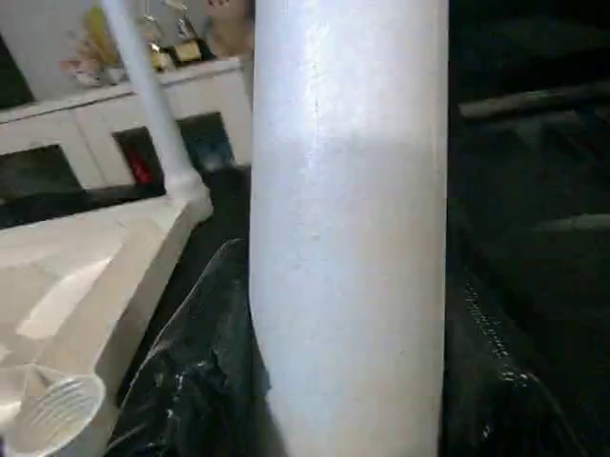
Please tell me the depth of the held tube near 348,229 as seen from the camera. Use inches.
2.7 inches.

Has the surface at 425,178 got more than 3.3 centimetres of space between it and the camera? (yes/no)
Yes.

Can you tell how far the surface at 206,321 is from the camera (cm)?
6.9 centimetres.

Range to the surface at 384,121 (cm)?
6.9 centimetres.

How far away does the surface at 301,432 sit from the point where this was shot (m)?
0.070 metres.

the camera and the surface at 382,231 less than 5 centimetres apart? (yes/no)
No.

